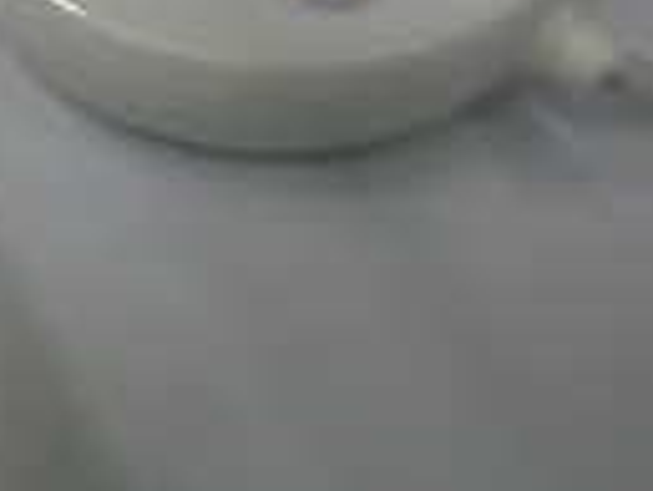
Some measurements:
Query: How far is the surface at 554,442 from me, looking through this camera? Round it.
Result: 0.17 m
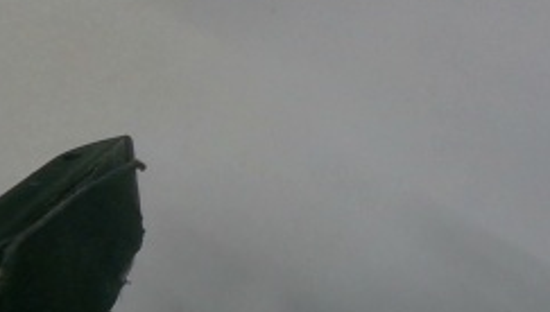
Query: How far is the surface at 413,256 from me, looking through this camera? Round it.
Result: 0.16 m
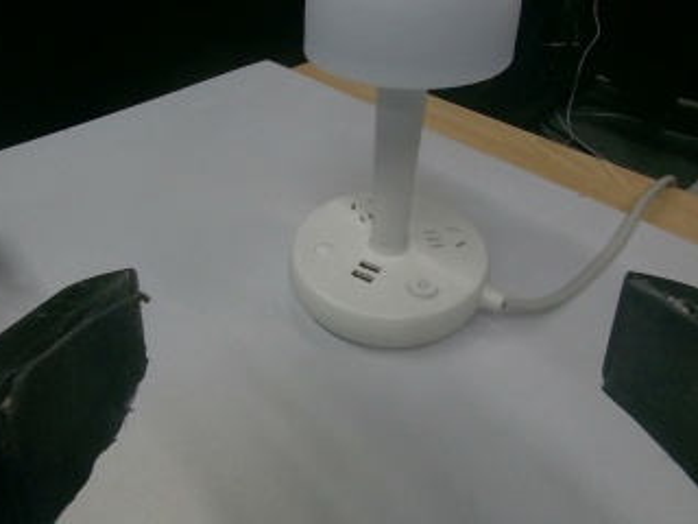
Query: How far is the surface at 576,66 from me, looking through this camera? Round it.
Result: 1.83 m
